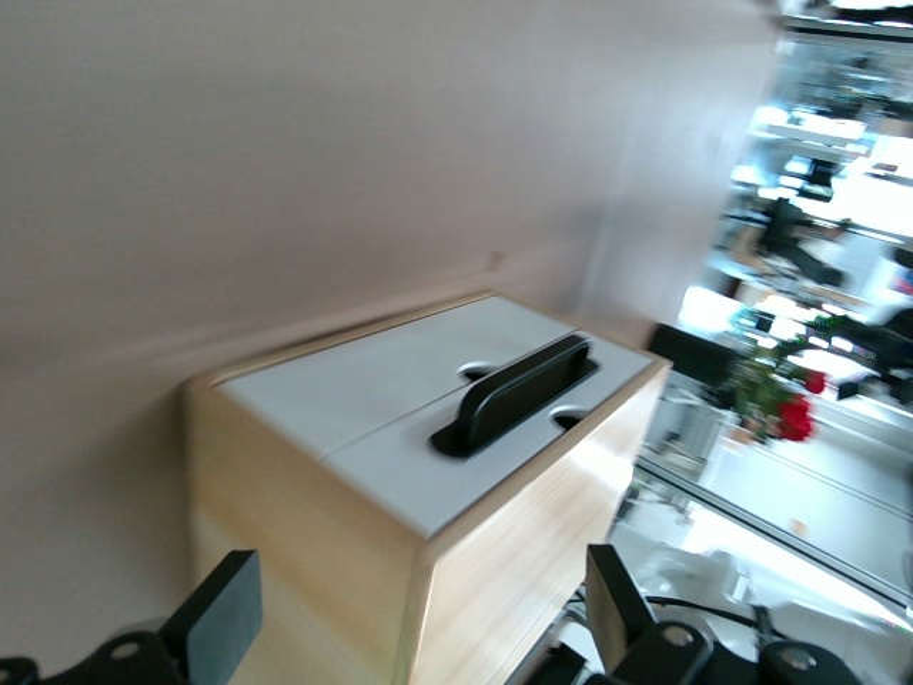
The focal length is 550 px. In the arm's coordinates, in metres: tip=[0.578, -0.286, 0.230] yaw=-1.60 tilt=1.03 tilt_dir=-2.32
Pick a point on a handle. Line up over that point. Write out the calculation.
Handle: at (511, 393)
Spot straight below the gripper: (77, 295)
Gap right in the picture ~ 0.164 m
Gap up in the picture ~ -0.102 m
Picture right, in the arm's axes = (cos(yaw), sin(yaw)) = (cos(-1.60), sin(-1.60)) = (-0.029, -1.000)
Picture up, in the arm's axes = (-sin(yaw), cos(yaw)) = (1.000, -0.029)
Move = gap right * picture right + gap up * picture up = 0.164 * (-0.029, -1.000) + (-0.102) * (1.000, -0.029) = (-0.107, -0.161) m
New position = tip + move = (0.578, -0.286) + (-0.107, -0.161) = (0.471, -0.447) m
Distance to move = sqrt((-0.107)**2 + (-0.161)**2) = 0.193 m
Lined up already (within 0.02 m)? 0.193 >= 0.02, so no
